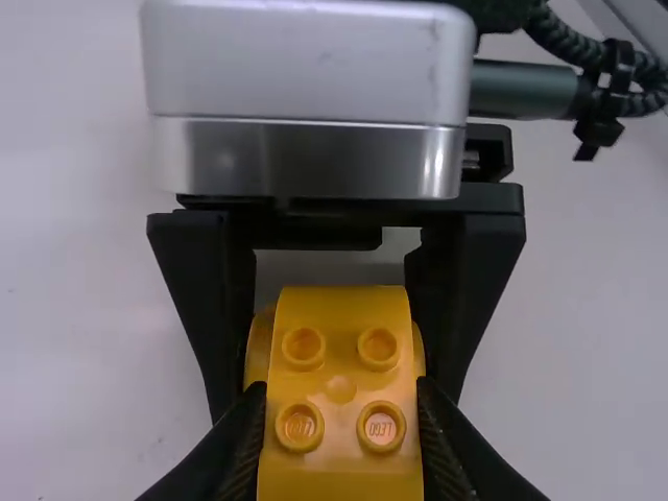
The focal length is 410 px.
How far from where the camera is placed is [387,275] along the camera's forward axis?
0.601 ft

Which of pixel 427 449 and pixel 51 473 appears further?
pixel 51 473

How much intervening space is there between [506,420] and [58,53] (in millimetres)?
330

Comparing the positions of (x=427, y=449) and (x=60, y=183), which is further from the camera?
(x=60, y=183)

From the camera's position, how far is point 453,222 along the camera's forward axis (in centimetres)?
11.6

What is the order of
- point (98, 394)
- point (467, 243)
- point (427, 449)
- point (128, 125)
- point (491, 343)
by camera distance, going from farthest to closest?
1. point (128, 125)
2. point (491, 343)
3. point (98, 394)
4. point (467, 243)
5. point (427, 449)

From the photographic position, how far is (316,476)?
3.14 inches

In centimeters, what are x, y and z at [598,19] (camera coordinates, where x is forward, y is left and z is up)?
(35.2, -22.3, 20.5)

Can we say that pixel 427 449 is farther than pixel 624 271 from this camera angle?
No

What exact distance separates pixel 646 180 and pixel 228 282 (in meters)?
0.251

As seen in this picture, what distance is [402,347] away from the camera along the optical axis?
0.297ft

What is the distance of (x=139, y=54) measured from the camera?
26.8 centimetres

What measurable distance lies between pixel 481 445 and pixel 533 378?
11.3cm

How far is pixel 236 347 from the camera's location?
11.5 cm

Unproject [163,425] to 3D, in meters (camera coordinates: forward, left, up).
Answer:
(0.138, 0.061, -0.058)

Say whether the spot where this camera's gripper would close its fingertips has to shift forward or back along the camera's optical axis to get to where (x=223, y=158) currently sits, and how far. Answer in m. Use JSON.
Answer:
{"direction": "back", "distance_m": 0.039}

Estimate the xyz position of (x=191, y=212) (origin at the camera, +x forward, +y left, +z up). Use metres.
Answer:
(0.104, 0.039, 0.011)

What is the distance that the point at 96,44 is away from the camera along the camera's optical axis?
271mm

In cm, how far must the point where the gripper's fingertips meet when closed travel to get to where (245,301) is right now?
5.2

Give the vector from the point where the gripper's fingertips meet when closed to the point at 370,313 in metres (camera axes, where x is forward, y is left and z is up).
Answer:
(0.002, -0.006, 0.020)

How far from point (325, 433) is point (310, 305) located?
1.16 inches

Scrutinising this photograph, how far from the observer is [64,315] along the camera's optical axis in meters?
0.158

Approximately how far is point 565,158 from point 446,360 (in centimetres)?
18.4

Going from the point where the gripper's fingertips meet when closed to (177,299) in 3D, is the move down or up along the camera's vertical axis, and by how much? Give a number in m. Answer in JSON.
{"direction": "up", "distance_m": 0.023}

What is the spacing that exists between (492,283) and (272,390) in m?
0.066

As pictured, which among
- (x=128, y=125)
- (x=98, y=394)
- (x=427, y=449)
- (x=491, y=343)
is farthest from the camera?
(x=128, y=125)

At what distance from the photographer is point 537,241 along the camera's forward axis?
202 mm
